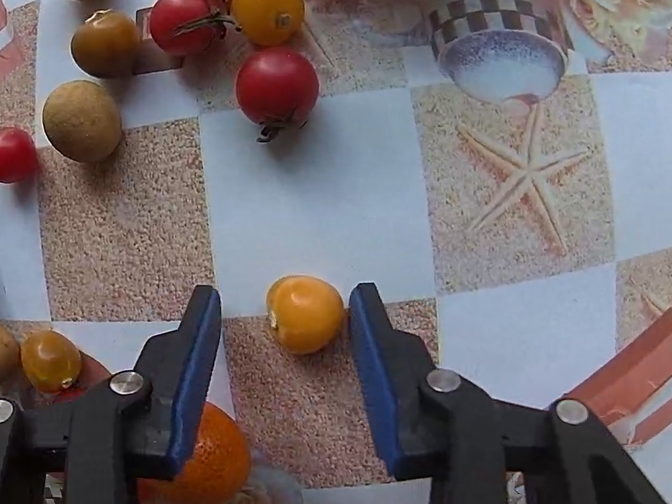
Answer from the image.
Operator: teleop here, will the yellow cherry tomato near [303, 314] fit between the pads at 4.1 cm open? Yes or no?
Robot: yes
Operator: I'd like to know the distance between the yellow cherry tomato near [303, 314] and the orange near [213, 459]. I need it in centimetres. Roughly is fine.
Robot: 5 cm
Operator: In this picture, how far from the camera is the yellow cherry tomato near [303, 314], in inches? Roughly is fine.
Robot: 4 in
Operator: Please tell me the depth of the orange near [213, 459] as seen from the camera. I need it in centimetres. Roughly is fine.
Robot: 10 cm
